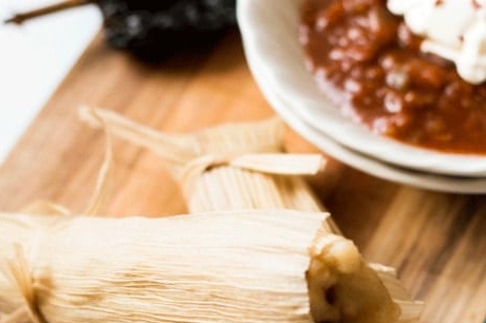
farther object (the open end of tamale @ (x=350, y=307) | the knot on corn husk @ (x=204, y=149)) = The knot on corn husk
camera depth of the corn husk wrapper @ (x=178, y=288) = 442 millimeters
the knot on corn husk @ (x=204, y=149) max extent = 83 millimeters
